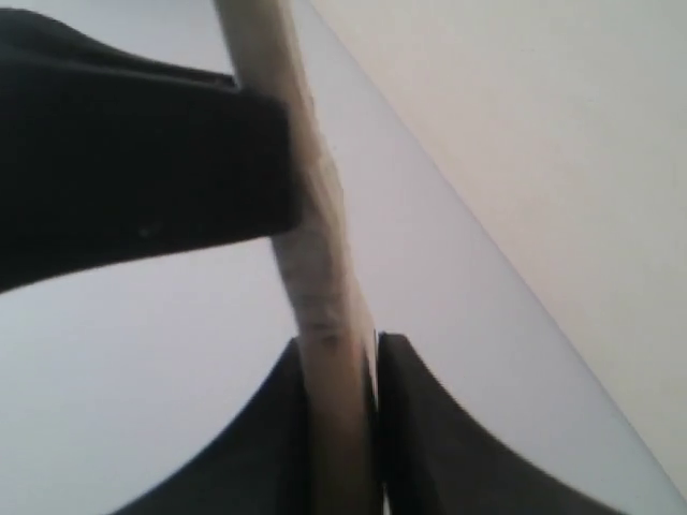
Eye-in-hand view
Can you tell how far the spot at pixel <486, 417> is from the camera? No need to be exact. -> That's 373 millimetres.
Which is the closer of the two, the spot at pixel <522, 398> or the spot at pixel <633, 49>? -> Should be the spot at pixel <633, 49>.
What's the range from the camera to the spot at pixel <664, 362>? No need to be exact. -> That's 304 millimetres.
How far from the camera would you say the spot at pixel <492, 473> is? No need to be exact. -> 66 millimetres from the camera.
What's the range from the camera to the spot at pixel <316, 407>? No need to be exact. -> Approximately 89 millimetres.
